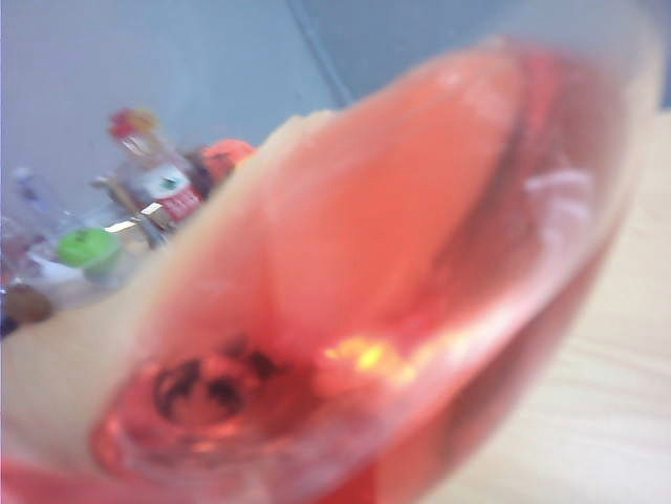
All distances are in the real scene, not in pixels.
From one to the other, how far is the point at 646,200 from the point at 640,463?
260 mm

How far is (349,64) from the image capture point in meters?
2.409

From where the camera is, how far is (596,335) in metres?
0.312

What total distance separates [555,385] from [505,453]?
55 millimetres

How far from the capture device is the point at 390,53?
86.08 inches

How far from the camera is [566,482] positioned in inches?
9.51

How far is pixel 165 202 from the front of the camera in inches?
34.00

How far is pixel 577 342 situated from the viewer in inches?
12.35

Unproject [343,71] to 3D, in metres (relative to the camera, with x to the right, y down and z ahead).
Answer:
(0.010, -0.921, 2.468)

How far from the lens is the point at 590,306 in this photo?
0.336 metres

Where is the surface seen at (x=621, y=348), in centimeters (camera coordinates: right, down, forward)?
(17.2, 6.0, 29.5)

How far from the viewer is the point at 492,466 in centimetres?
26.8

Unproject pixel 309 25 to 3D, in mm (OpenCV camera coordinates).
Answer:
(-161, -1141, 2434)

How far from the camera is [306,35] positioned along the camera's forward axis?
2.479m
